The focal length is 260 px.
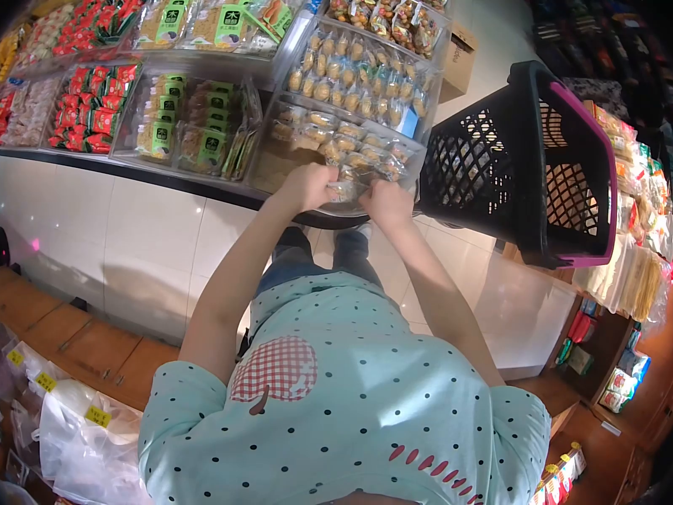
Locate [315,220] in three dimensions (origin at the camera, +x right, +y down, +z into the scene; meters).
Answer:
(-0.046, -0.072, 0.577)

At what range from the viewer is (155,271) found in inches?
45.94

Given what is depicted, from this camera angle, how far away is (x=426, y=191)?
27.37 inches

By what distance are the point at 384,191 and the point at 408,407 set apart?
1.035 ft

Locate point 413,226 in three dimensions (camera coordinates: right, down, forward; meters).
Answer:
(0.117, -0.040, 0.383)

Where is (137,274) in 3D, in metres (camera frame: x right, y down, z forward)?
(-1.101, 0.109, 1.123)

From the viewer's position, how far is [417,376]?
0.19m

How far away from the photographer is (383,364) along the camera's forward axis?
20.1 centimetres

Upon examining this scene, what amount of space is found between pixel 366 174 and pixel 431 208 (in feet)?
0.88

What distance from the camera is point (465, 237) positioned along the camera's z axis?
164.7cm

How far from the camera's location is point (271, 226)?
346 millimetres

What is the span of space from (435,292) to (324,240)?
1048 mm

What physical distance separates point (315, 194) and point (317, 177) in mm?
27

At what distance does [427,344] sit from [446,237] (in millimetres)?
1532

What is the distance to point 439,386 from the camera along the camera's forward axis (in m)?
0.19

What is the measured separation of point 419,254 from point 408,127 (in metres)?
0.29

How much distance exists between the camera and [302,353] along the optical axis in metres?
0.19

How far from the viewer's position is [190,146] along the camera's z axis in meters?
0.41
